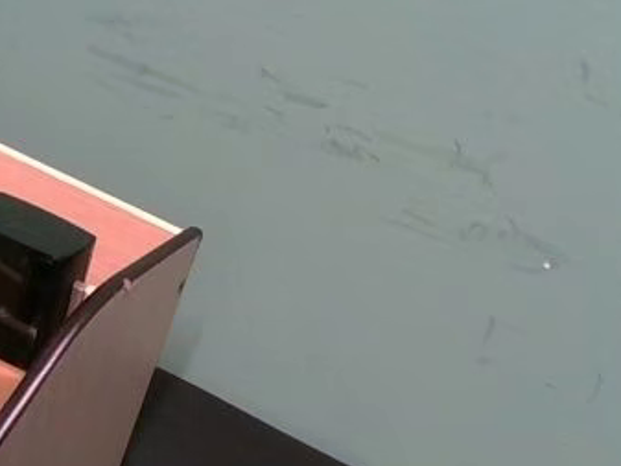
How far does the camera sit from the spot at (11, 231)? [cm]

Approximately 20.2 centimeters.

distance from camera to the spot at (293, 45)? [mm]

Approximately 384 millimeters.

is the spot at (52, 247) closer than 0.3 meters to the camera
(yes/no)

yes

